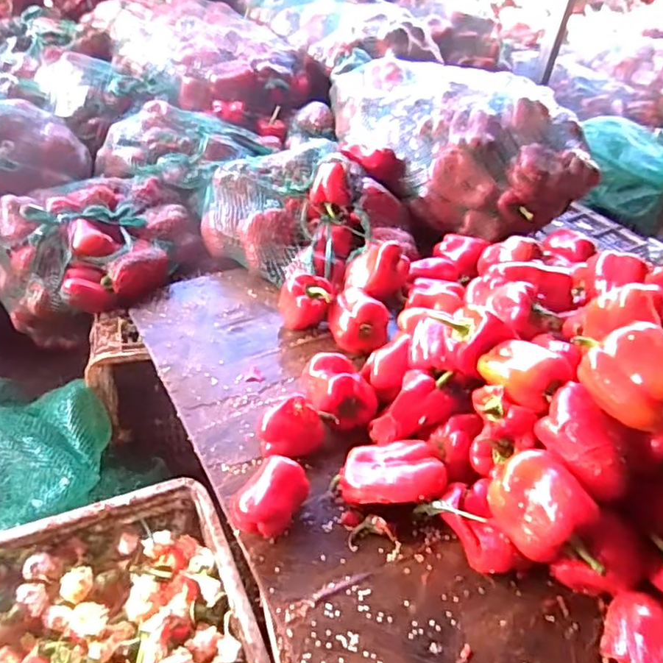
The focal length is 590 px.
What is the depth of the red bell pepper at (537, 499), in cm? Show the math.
Edge pixels: (502, 464), (568, 542)
Actual span ≈ 10.8 cm
Span in pixels = sqrt((568 - 502)^2 + (542 - 464)^2) = 102 px
Distance from the camera = focal length * actual span / span in pixels = 590 * 10.8 / 102 = 62.5 cm
